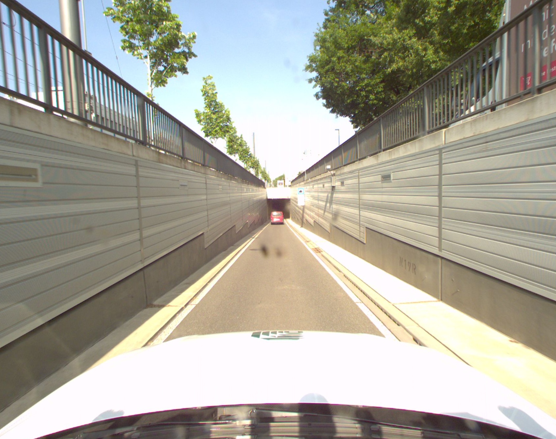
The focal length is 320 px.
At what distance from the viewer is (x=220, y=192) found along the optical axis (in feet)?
40.7

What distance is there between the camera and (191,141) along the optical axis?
9277 mm

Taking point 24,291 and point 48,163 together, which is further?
point 48,163

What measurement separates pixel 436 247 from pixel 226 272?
512cm

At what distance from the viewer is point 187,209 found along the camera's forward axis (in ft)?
25.8

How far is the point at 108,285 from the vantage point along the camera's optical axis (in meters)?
4.05

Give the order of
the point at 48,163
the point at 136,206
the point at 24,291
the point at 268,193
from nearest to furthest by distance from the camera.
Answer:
1. the point at 24,291
2. the point at 48,163
3. the point at 136,206
4. the point at 268,193

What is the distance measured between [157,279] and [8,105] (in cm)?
364

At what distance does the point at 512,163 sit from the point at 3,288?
5.05 metres

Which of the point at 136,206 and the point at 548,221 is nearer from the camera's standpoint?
the point at 548,221

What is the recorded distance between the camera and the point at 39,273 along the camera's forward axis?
289cm

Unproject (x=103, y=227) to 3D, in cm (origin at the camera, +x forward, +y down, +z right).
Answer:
(398, 10, -222)

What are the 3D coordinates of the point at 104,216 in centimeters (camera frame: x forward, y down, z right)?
(402, -4, -224)

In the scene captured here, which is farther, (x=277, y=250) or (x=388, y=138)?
(x=277, y=250)

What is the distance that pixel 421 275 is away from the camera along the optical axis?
5916 mm

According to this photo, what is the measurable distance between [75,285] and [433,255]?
207 inches

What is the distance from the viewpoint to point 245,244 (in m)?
16.0

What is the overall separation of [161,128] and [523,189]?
6.49 meters

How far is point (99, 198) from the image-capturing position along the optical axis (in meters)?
3.91

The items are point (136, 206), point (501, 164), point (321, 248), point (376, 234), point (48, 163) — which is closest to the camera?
point (48, 163)

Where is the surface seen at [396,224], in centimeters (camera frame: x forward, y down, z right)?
(699, 11, 260)

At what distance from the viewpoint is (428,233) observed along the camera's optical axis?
5567mm

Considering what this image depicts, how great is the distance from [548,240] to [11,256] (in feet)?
16.0
